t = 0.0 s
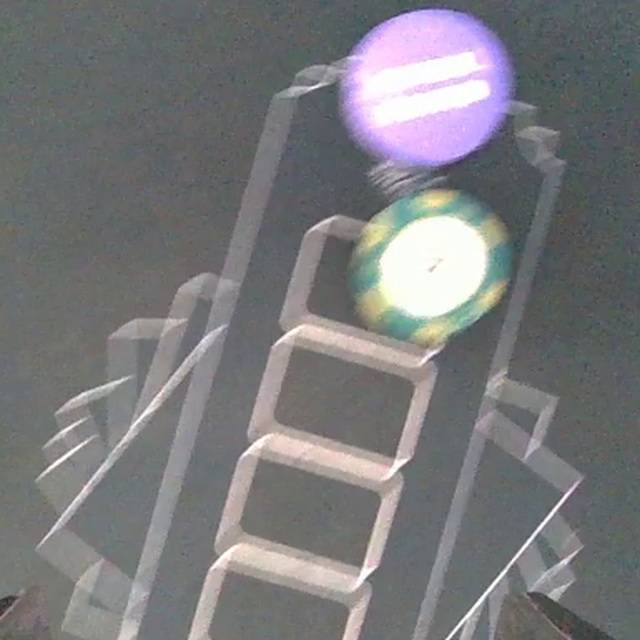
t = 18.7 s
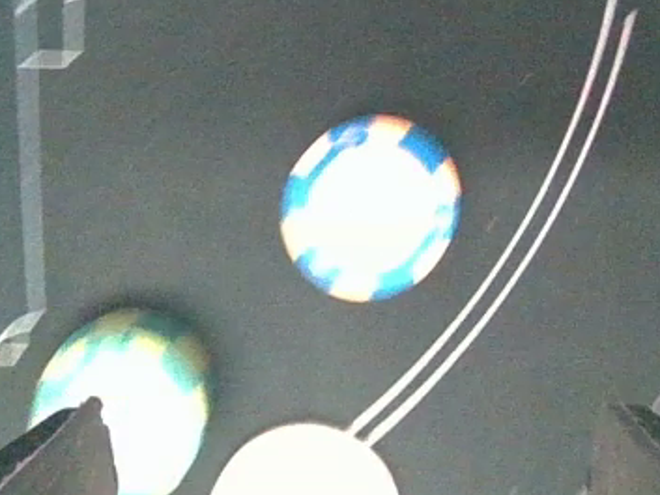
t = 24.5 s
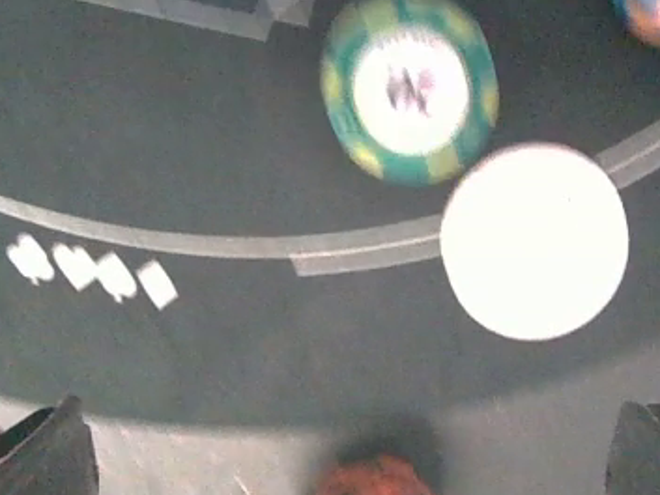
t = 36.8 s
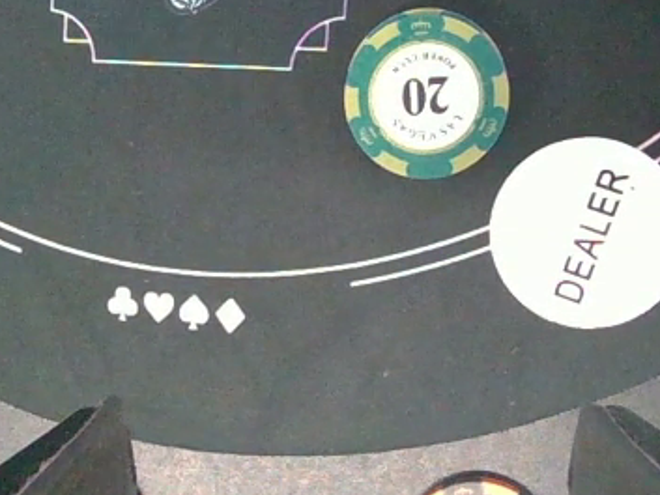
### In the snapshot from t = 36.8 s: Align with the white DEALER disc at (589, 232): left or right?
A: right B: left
A

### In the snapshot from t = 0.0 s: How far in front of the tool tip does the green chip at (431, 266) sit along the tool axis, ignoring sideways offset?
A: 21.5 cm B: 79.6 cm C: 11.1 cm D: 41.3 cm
C

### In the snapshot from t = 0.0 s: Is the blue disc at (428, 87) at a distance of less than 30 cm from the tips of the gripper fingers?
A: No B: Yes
B

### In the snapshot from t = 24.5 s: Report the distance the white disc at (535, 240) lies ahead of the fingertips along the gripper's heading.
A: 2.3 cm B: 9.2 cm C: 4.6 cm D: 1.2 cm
B

